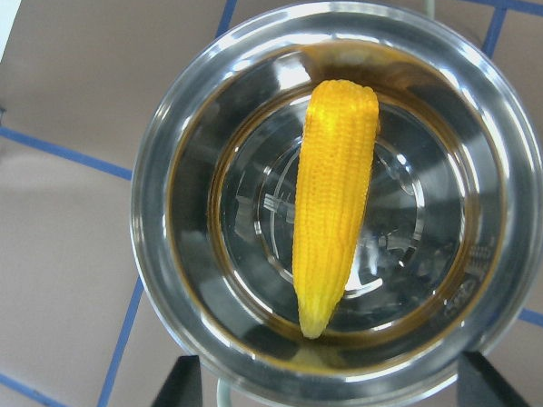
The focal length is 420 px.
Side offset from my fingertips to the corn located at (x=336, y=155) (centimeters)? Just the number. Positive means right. 1.4
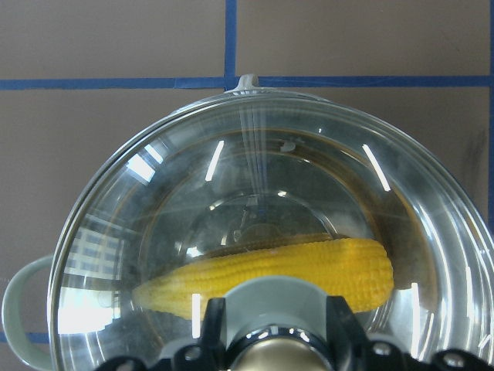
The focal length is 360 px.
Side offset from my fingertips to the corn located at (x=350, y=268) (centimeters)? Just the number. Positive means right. 5.4
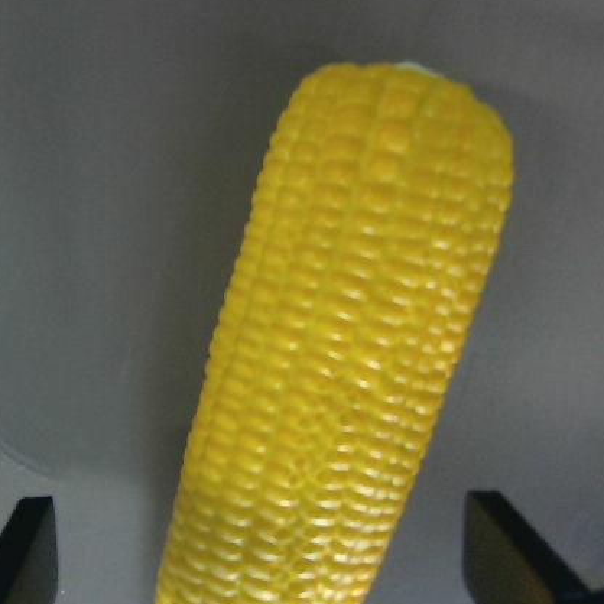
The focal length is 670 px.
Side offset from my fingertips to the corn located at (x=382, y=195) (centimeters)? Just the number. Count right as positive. 2.1
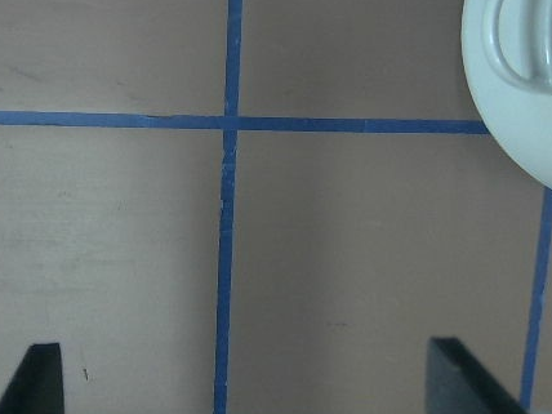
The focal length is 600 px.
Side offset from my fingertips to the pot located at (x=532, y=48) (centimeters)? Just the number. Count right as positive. 17.1
